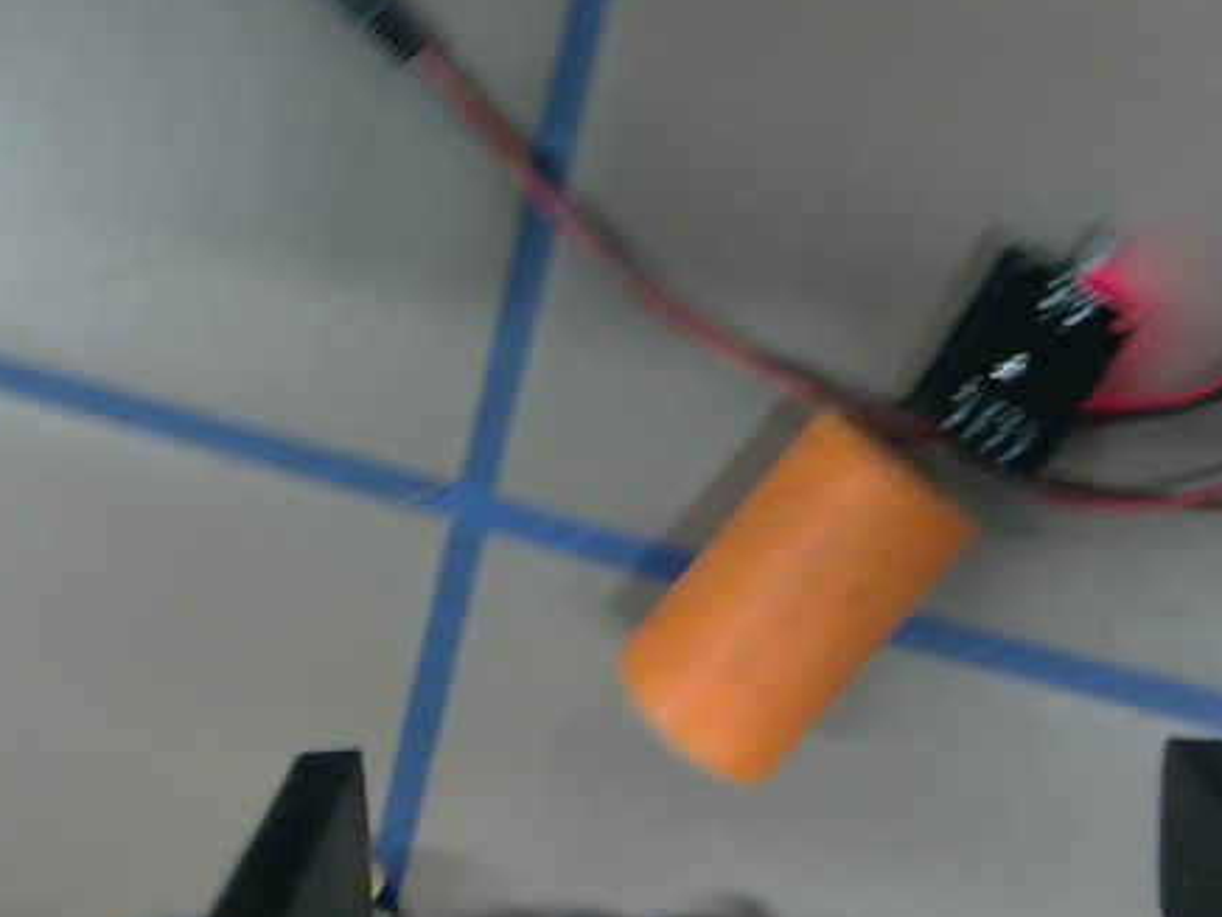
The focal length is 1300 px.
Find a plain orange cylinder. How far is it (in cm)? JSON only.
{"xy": [842, 539], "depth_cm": 27.3}
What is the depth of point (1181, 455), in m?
0.300
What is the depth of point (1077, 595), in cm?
30.6
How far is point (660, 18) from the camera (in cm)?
30.3
